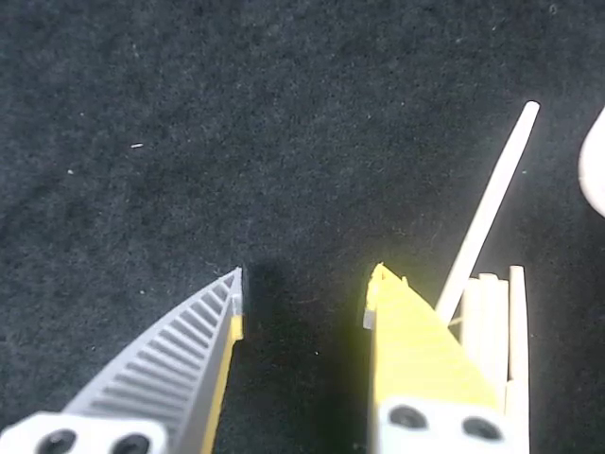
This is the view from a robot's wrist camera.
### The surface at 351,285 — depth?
14 cm.

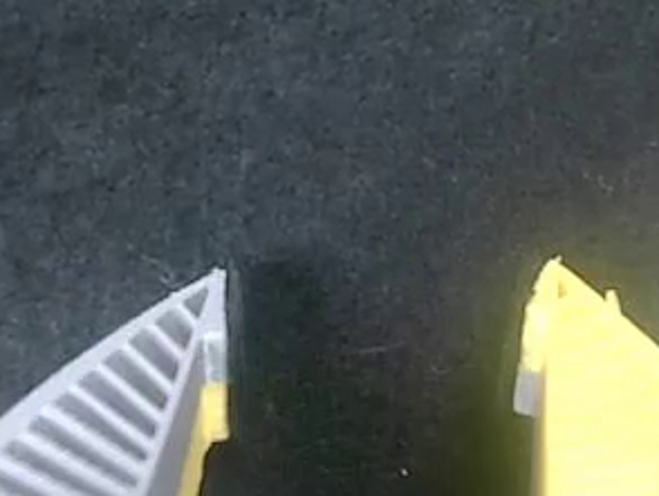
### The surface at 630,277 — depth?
14 cm.

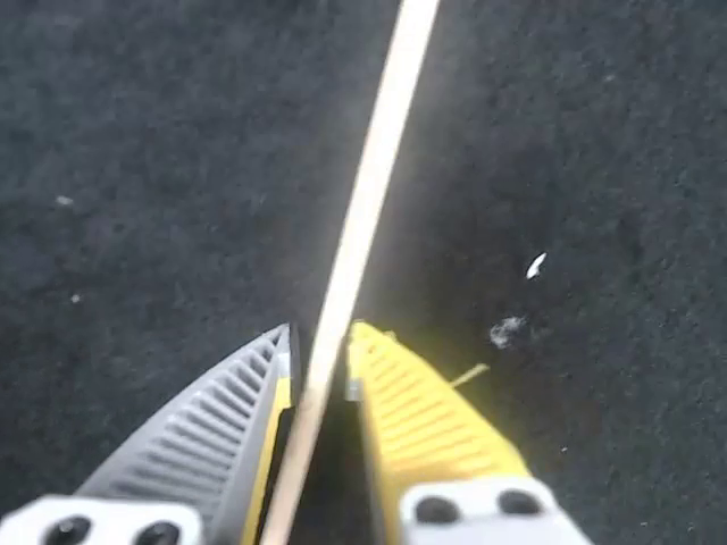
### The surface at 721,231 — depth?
14 cm.

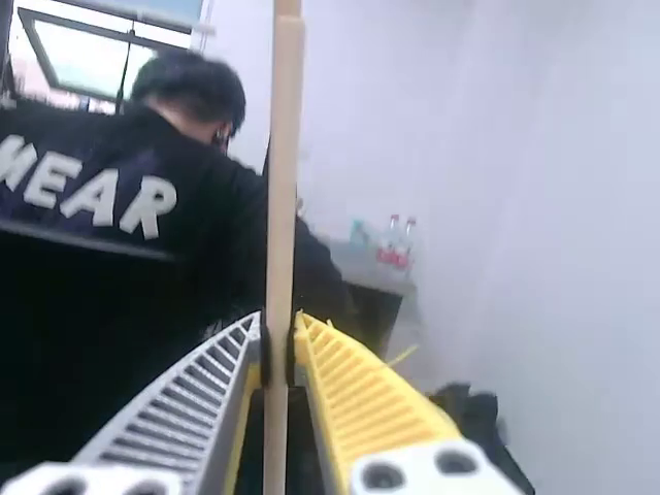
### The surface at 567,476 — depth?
106 cm.

